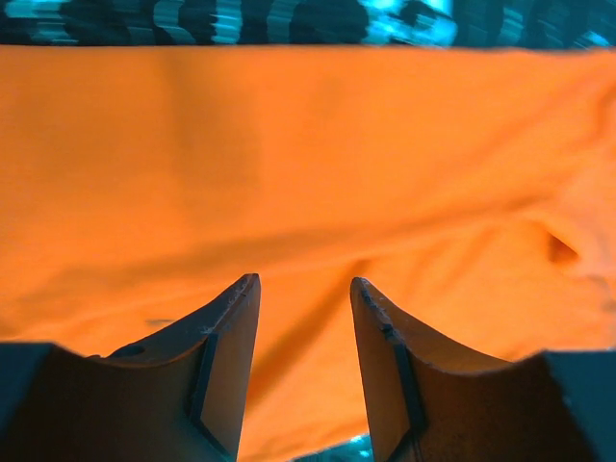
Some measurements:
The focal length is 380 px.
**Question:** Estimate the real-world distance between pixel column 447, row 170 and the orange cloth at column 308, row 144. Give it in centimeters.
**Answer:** 10.7

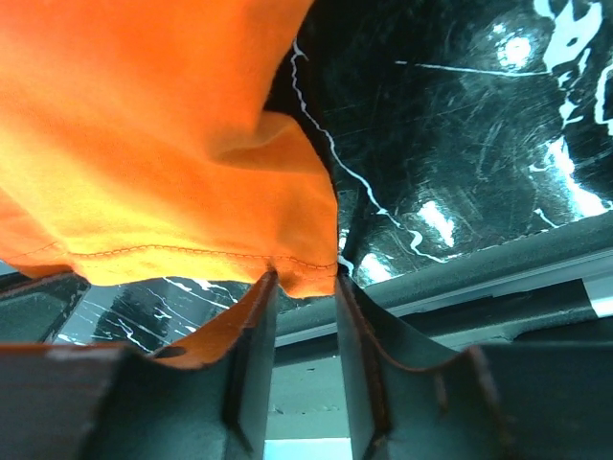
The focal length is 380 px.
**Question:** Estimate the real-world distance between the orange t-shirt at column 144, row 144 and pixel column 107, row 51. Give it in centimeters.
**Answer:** 3.1

